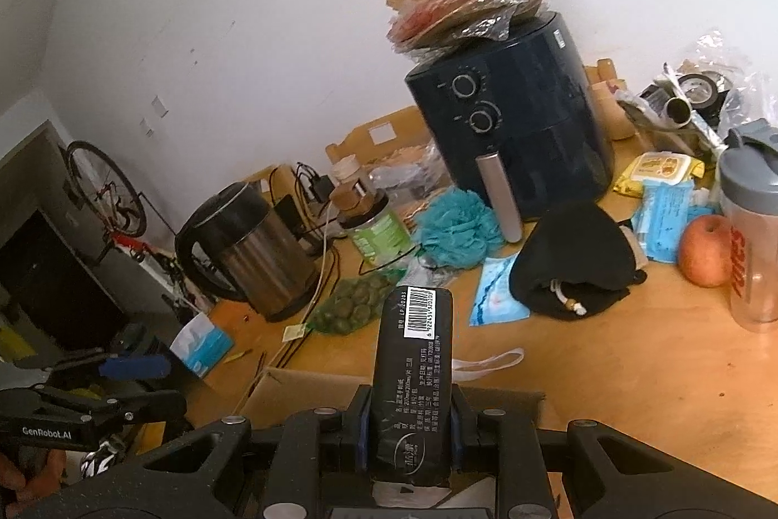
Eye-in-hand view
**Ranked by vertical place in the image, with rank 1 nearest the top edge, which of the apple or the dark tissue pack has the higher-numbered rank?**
The dark tissue pack.

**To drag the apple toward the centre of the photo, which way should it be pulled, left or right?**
Left.

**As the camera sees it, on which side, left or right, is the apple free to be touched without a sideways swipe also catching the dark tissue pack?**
Right.

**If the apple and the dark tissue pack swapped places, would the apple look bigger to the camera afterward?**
Yes.

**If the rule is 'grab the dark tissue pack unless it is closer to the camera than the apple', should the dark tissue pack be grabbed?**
No.

